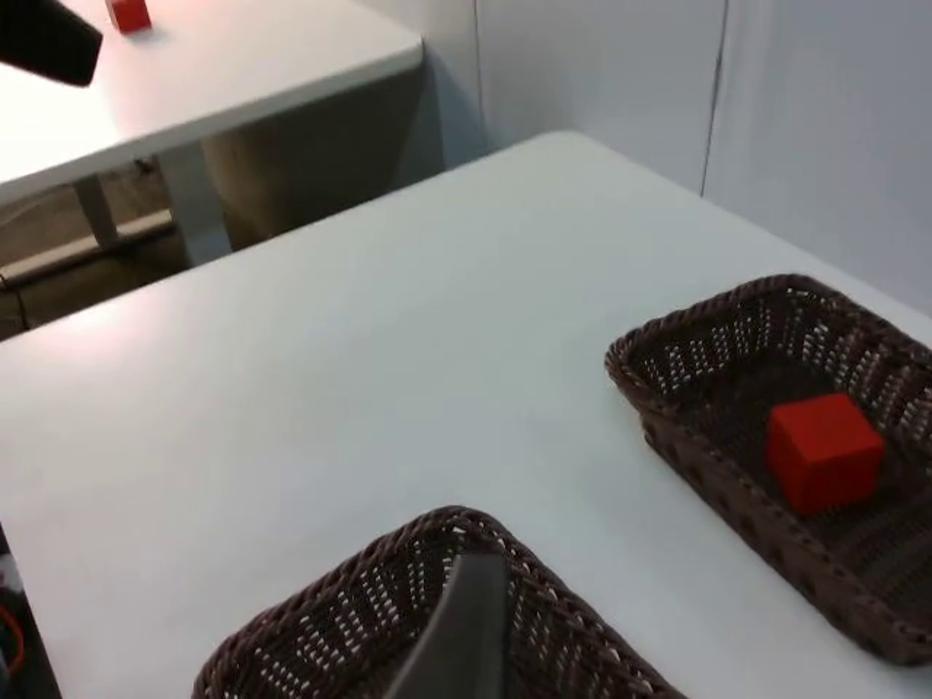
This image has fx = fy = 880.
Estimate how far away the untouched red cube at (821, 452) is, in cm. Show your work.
Actual size: about 6.8 cm
Endpoints: (770, 466), (881, 438)
Apparent size = sqrt((881 - 770)^2 + (466 - 438)^2) = 114 px
Distance from the camera = focal length * actual size / apparent size = 880 * 6.8 / 114 = 52.5 cm
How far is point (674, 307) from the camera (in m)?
0.77
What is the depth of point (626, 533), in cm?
58.5
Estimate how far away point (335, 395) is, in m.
0.71
